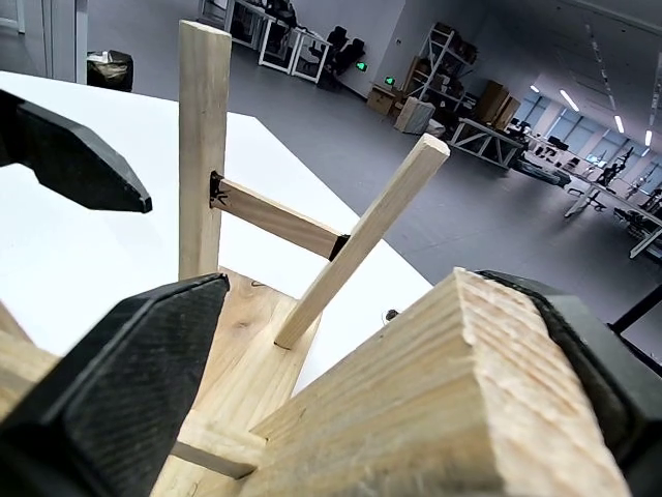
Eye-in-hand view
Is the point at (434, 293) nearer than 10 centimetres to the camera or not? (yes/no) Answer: yes
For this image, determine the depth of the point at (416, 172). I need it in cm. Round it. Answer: That's 17 centimetres.
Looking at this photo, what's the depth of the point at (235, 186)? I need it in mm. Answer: Looks like 205 millimetres.
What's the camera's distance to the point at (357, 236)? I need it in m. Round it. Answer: 0.20 metres.
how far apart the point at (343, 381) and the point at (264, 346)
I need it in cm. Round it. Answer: My estimate is 22 centimetres.
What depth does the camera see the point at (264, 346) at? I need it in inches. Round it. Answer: 12 inches from the camera.
